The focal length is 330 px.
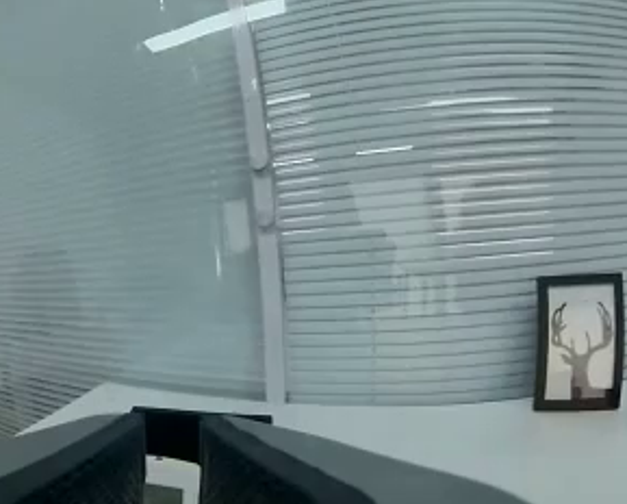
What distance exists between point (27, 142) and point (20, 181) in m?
0.10

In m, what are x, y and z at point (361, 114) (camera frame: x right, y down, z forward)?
(0.091, -0.231, 0.576)

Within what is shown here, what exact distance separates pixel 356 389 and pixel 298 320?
0.16 meters

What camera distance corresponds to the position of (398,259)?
582 mm

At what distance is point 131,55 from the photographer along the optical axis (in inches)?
22.34

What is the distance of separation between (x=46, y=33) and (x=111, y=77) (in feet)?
0.98

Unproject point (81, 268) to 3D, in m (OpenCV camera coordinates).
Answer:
(-0.489, 0.035, 0.583)

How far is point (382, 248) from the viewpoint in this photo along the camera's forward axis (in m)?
0.58

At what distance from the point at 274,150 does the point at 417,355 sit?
0.42 m

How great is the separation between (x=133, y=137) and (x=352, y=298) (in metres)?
0.52

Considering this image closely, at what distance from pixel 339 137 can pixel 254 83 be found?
0.586ft

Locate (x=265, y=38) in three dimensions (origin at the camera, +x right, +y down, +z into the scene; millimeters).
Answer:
(-61, -402, 570)

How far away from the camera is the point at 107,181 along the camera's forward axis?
577 millimetres

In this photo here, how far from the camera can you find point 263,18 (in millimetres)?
569

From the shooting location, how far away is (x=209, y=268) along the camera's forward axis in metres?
0.58

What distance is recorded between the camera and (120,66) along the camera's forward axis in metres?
0.57

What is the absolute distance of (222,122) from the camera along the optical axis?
1.878 ft

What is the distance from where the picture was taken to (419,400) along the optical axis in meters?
0.59
